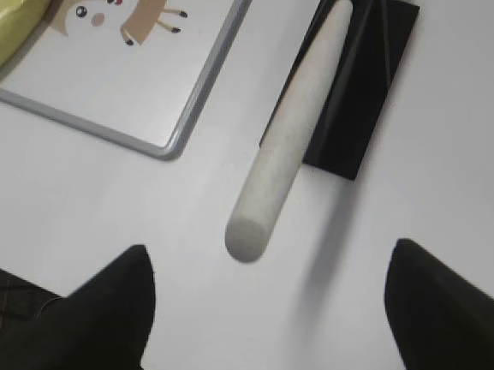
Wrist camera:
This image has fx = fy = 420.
How far is the handle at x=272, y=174 from the end effector fingertips?
A: 0.053 meters
B: 0.084 meters
C: 0.033 meters
=> A
